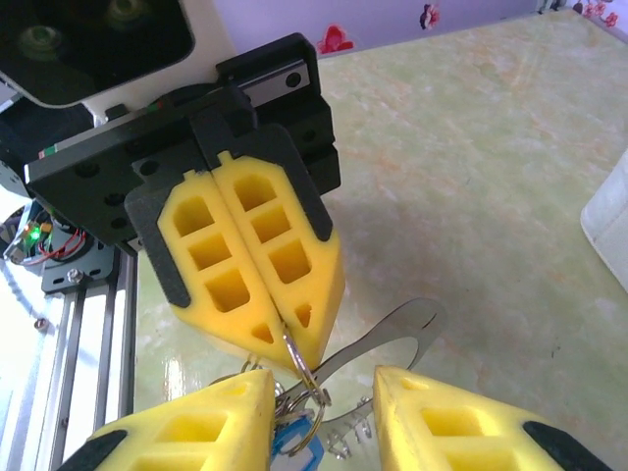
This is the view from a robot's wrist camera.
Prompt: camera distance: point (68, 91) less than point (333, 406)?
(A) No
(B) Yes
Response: B

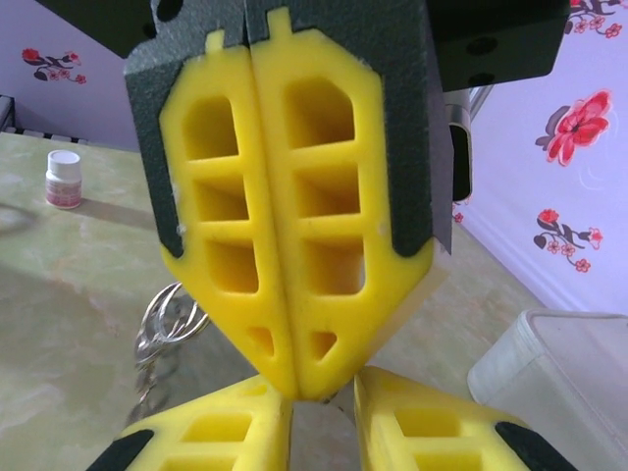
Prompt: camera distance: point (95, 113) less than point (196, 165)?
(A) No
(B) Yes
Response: A

